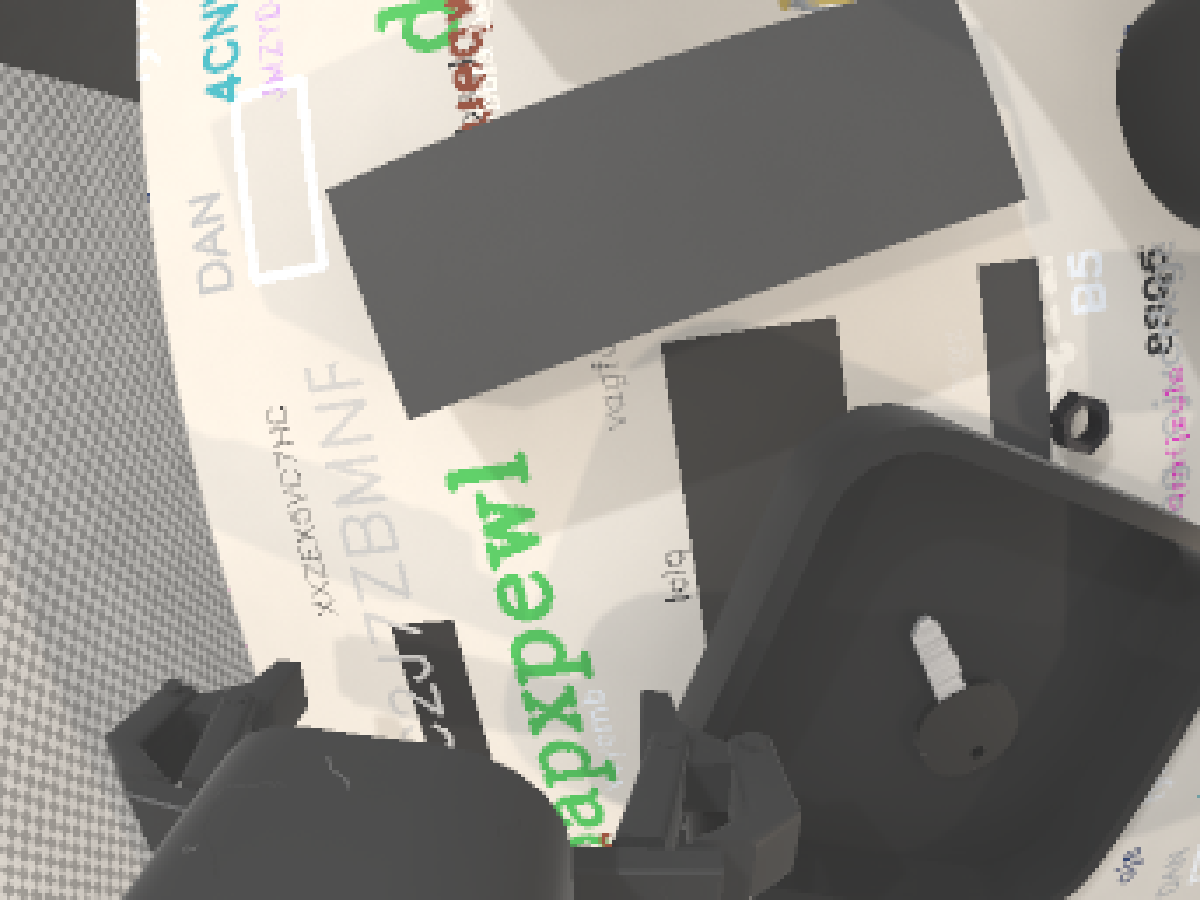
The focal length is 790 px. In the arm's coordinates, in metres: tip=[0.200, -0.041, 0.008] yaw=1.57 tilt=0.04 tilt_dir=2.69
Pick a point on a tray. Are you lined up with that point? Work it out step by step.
Tray: pixel (1012, 614)
Going straight down, the gripper lands at: (481, 659)
Error right in the picture ~ 0.126 m
Error up in the picture ~ 0.012 m
Picture right, in the arm's axes = (cos(yaw), sin(yaw)) = (cos(1.57), sin(1.57)) = (0.001, 1.000)
Picture up, in the arm's axes = (-sin(yaw), cos(yaw)) = (-1.000, 0.001)
Move = error right * picture right + error up * picture up = 0.126 * (0.001, 1.000) + 0.012 * (-1.000, 0.001) = (-0.012, 0.126) m
New position = tip + move = (0.200, -0.041) + (-0.012, 0.126) = (0.188, 0.085) m
Length of the move = sqrt((-0.012)**2 + 0.126**2) = 0.127 m
Lined up (within 0.02 m)? 0.127 >= 0.02, so no
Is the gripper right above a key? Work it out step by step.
Key: pixel (960, 709)
Going straight down, the gripper lands at: (481, 659)
Error right in the picture ~ 0.115 m
Error up in the picture ~ -0.012 m
Picture right, in the arm's axes = (cos(yaw), sin(yaw)) = (cos(1.57), sin(1.57)) = (0.001, 1.000)
Picture up, in the arm's axes = (-sin(yaw), cos(yaw)) = (-1.000, 0.001)
Move = error right * picture right + error up * picture up = 0.115 * (0.001, 1.000) + (-0.012) * (-1.000, 0.001) = (0.012, 0.115) m
New position = tip + move = (0.200, -0.041) + (0.012, 0.115) = (0.212, 0.074) m
Length of the move = sqrt(0.012**2 + 0.115**2) = 0.116 m
Lined up (within 0.02 m)? 0.116 >= 0.02, so no
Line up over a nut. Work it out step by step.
Nut: pixel (1089, 432)
Going straight down, the gripper lands at: (481, 659)
Error right in the picture ~ 0.140 m
Error up in the picture ~ 0.057 m
Picture right, in the arm's axes = (cos(yaw), sin(yaw)) = (cos(1.57), sin(1.57)) = (0.001, 1.000)
Picture up, in the arm's axes = (-sin(yaw), cos(yaw)) = (-1.000, 0.001)
Move = error right * picture right + error up * picture up = 0.140 * (0.001, 1.000) + 0.057 * (-1.000, 0.001) = (-0.057, 0.140) m
New position = tip + move = (0.200, -0.041) + (-0.057, 0.140) = (0.143, 0.099) m
Length of the move = sqrt((-0.057)**2 + 0.140**2) = 0.151 m
Lined up already (within 0.02 m)? 0.151 >= 0.02, so no
